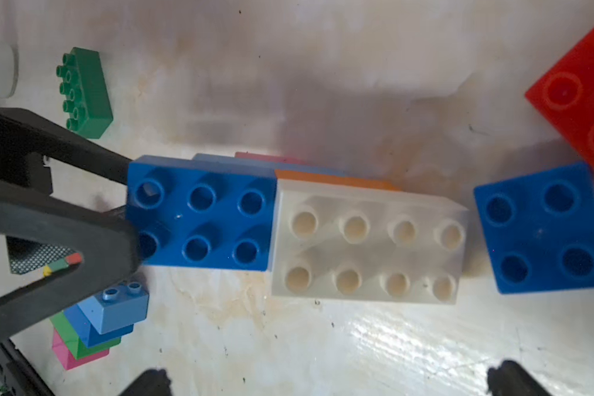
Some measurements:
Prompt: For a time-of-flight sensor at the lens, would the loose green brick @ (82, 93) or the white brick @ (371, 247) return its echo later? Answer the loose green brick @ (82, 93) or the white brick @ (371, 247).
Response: The loose green brick

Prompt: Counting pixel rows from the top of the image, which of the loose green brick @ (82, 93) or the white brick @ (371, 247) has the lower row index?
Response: The loose green brick

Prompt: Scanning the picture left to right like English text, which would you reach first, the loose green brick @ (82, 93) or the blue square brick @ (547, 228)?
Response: The loose green brick

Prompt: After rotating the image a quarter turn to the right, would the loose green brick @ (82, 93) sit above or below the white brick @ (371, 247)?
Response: Above

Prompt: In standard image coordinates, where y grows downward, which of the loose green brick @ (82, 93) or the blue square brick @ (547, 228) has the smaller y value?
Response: The loose green brick

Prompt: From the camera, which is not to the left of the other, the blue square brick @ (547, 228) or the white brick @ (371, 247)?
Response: The blue square brick

